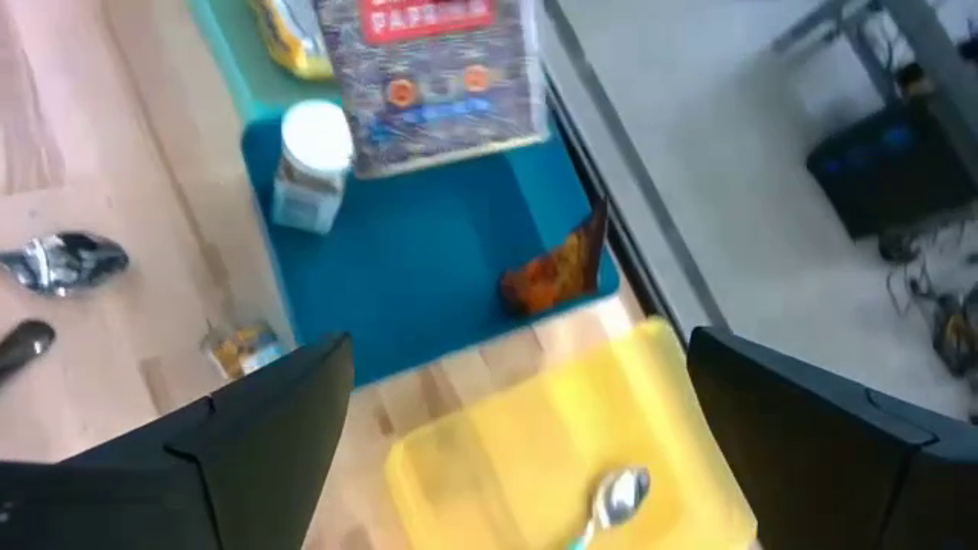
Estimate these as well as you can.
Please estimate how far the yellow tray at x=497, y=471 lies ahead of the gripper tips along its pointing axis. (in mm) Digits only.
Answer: 211
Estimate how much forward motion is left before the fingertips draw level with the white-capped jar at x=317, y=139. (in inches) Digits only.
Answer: 8.0
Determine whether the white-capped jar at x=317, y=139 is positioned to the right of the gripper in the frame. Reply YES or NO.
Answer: NO
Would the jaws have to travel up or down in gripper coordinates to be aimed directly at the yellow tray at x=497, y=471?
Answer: down
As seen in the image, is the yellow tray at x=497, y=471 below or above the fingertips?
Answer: below
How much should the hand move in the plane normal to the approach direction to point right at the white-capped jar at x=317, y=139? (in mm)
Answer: 110 left, then 26 up
